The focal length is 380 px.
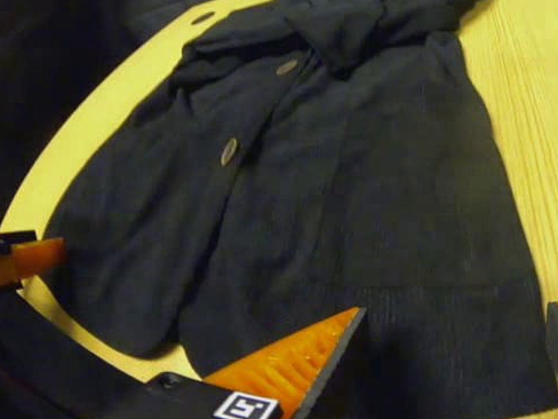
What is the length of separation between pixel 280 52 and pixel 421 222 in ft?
0.90

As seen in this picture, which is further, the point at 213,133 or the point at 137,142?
the point at 137,142

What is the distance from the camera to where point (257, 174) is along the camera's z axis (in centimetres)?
26.5

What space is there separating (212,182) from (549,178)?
0.739 feet

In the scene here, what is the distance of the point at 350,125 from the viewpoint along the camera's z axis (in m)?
0.26

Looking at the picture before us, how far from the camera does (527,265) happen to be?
0.481 ft

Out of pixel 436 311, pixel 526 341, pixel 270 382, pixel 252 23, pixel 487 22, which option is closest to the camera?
pixel 270 382

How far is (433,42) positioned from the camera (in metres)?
0.28

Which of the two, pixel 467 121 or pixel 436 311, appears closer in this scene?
pixel 436 311

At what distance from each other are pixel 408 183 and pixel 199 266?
0.14 meters

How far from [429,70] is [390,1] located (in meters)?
0.16

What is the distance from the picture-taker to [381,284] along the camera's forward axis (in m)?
0.18

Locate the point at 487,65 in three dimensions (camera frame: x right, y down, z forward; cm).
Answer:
(16.1, -13.6, 25.2)

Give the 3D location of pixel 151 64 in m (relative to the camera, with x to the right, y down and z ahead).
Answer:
(-0.245, -0.258, 0.582)

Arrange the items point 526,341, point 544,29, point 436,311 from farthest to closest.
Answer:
point 544,29 > point 436,311 > point 526,341

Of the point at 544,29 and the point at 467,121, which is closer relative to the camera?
the point at 467,121

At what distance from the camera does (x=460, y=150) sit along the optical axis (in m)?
0.20

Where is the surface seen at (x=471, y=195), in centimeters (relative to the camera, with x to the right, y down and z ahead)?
(10.2, -0.9, 18.2)

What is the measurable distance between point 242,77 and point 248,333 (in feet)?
0.94

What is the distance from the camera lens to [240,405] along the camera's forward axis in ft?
0.28

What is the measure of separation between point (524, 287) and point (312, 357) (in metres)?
0.10

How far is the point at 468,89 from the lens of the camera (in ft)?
0.77

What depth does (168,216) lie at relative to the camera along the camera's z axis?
27.7cm
